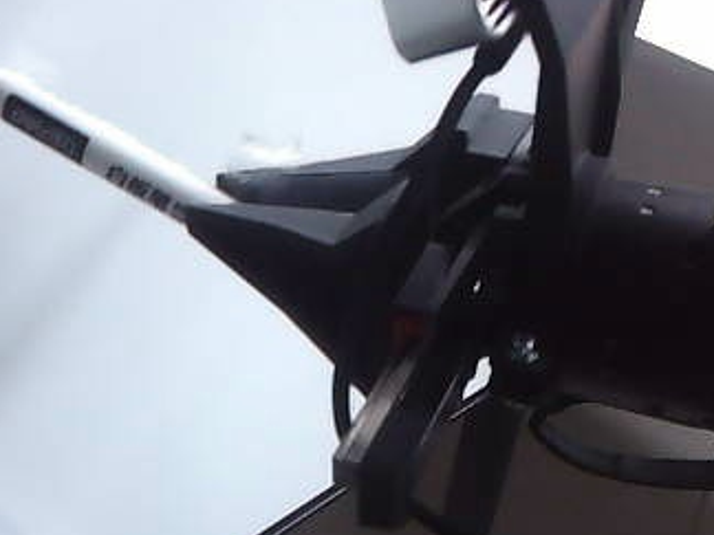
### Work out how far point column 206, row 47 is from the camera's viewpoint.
391 millimetres

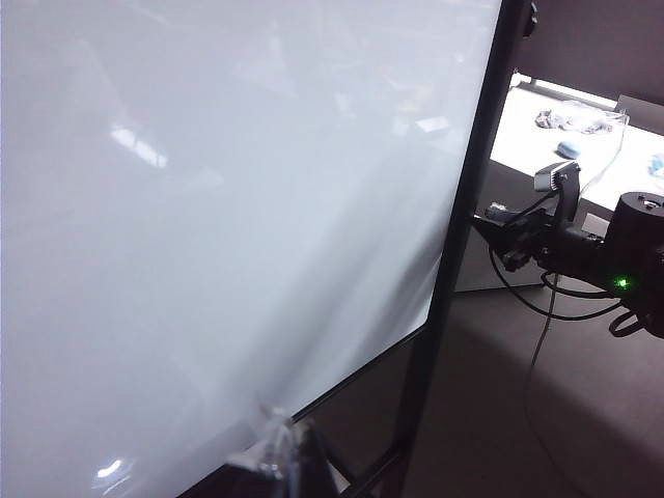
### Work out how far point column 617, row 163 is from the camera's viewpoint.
1195 millimetres

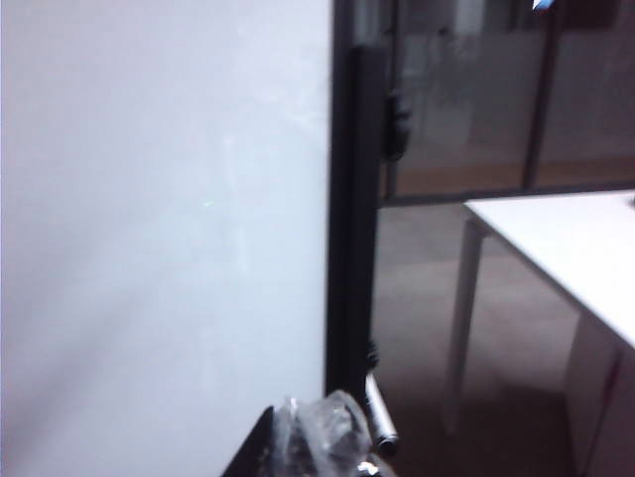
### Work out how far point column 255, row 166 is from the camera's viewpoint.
320 millimetres

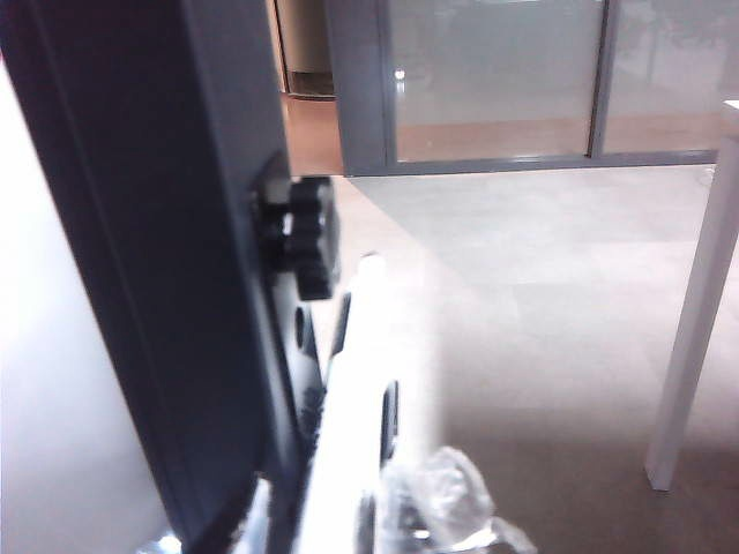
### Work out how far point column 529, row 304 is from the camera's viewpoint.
1678 millimetres

